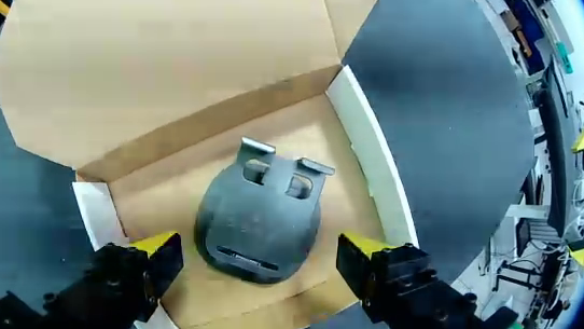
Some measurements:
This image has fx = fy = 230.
gripper aperture needed for the phone stand at (256,225)?
A. 3.0 in B. 1.3 in C. 2.0 in
A. 3.0 in

distance camera the box at (372,154)
A. 5.3 in B. 3.1 in C. 1.8 in
A. 5.3 in

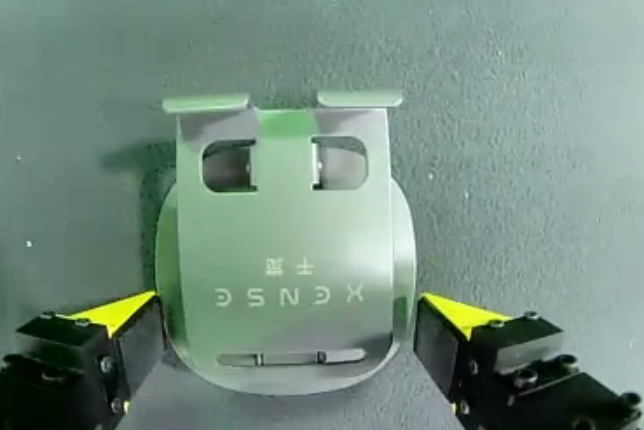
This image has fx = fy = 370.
gripper aperture needed for the stand at (280,256)?
A. 2.3 in B. 3.2 in C. 1.6 in
B. 3.2 in

distance camera the stand at (280,256)
A. 7.0 in B. 3.7 in
B. 3.7 in

